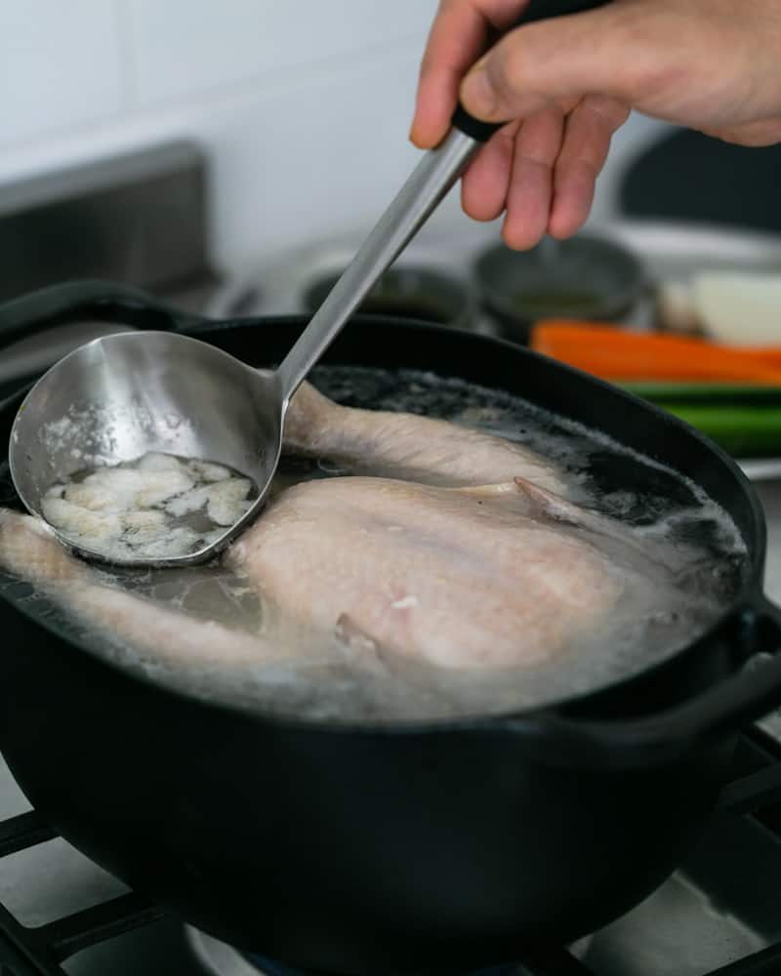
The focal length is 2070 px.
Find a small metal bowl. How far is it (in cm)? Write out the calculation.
Position in the image: (558, 283)
Edges: (478, 289), (644, 275)
Size in pixels = √((644 - 478)² + (289 - 275)²) = 167 px
Physical size ≈ 8.6 cm
Distance = focal length · physical size / size in pixels = 2070 · 8.6 / 167 = 106.6 cm
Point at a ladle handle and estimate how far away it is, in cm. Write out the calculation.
Position in the image: (378, 253)
Edges: (282, 393), (464, 136)
Size in pixels = √((464 - 282)² + (393 - 136)²) = 315 px
Physical size ≈ 10.6 cm
Distance = focal length · physical size / size in pixels = 2070 · 10.6 / 315 = 69.7 cm
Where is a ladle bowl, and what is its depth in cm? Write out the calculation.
Position in the image: (145, 420)
Edges: (13, 429), (282, 410)
Size in pixels = √((282 - 13)² + (429 - 410)²) = 270 px
Physical size ≈ 9.6 cm
Distance = focal length · physical size / size in pixels = 2070 · 9.6 / 270 = 73.6 cm
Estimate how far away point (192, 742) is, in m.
0.584
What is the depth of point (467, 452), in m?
0.738
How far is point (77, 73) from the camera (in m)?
0.942
